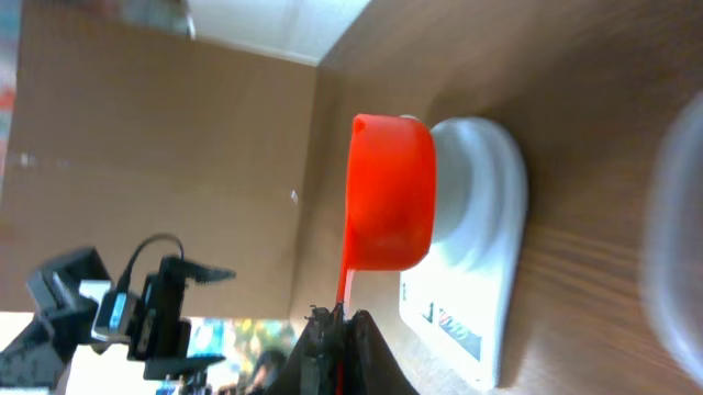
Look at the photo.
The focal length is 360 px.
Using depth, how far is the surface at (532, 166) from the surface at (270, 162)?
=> 89.8 centimetres
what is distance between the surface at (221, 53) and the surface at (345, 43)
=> 41.3 centimetres
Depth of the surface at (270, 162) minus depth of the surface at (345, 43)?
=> 25.6 centimetres
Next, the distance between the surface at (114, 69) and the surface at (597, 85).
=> 109.8 centimetres
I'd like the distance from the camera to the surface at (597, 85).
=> 23.6 centimetres
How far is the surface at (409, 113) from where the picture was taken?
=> 49.0 centimetres
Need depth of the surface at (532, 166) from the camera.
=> 28.0 centimetres
